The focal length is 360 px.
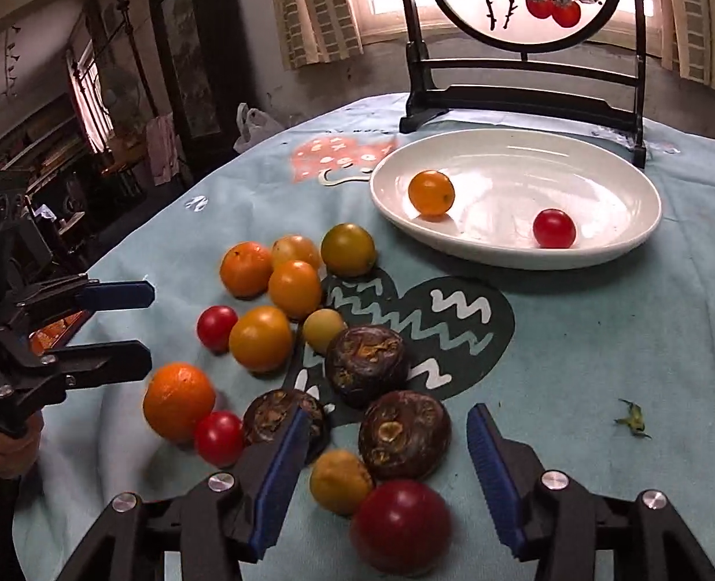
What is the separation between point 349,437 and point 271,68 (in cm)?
171.4

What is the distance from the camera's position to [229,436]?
157 mm

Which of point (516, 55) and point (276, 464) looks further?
point (516, 55)

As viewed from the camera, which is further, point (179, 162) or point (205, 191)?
point (179, 162)

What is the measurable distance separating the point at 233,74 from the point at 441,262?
163.6 cm

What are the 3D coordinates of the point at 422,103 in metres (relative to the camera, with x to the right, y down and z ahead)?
(0.098, -0.306, 0.514)

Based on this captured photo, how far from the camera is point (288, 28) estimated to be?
1026mm

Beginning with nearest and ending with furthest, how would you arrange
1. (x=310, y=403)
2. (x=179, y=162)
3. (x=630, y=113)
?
(x=310, y=403) < (x=630, y=113) < (x=179, y=162)

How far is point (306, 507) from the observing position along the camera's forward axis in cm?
14.0

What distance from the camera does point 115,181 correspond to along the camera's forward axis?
2.653 metres

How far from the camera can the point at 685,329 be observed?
146 mm

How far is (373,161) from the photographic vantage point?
1.395 feet

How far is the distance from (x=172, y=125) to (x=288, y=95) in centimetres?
75.0

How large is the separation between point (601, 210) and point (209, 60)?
66.14 inches

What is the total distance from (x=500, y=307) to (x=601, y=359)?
70mm

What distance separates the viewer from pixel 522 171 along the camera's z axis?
0.328 meters

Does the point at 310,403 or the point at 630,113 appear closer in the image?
the point at 310,403

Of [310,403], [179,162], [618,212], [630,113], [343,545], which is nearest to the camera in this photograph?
[343,545]

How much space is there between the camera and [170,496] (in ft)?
0.502

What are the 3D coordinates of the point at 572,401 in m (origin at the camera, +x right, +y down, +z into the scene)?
(0.105, 0.053, 0.144)

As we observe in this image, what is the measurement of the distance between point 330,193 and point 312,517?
0.312 meters

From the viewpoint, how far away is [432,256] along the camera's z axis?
25.2 centimetres

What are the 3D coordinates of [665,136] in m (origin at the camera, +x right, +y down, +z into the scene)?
(0.491, -0.273, 0.377)
